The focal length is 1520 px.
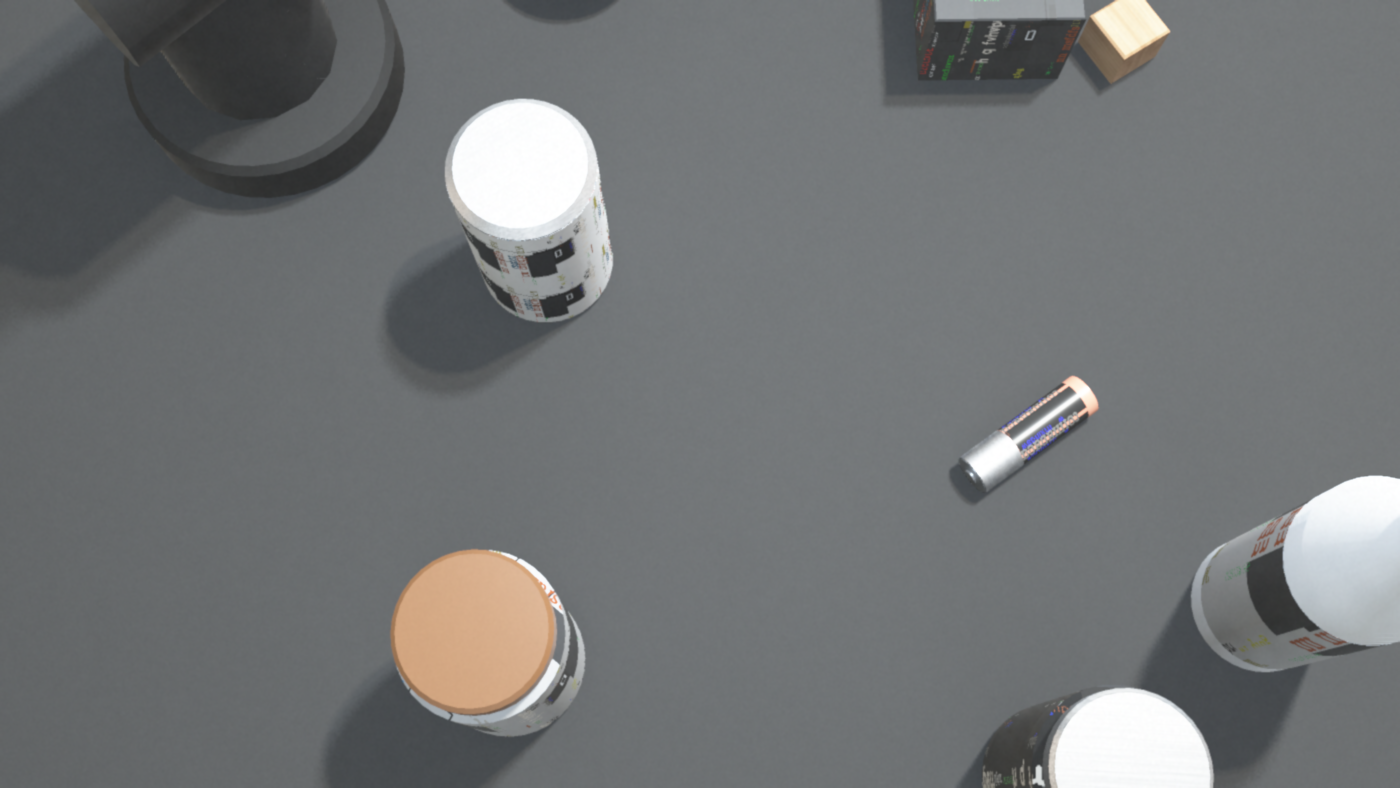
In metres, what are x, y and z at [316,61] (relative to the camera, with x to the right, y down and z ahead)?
(-0.187, -0.163, 0.743)

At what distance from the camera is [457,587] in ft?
1.96

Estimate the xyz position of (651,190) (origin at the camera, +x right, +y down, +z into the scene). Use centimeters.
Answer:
(-2.5, -10.5, 78.1)

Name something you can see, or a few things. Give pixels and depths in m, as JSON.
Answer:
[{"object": "cube", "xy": [1123, 37], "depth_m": 0.771}, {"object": "can", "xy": [532, 208], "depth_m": 0.648}]

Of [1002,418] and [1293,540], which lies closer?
[1293,540]

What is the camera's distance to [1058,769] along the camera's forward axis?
1.878 feet

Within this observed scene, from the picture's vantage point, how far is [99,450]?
74.6 cm

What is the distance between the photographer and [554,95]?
0.80 meters

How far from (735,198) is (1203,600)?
0.988ft

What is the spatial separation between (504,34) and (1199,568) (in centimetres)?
44.6

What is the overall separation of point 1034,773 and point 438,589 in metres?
0.24

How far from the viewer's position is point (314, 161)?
2.470 feet

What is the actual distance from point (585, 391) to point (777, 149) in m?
0.16

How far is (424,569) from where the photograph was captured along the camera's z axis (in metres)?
0.60

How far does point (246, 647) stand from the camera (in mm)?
720

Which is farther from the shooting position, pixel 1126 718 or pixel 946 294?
pixel 946 294

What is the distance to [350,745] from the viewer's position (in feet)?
2.32

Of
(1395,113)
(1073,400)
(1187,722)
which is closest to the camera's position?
(1187,722)
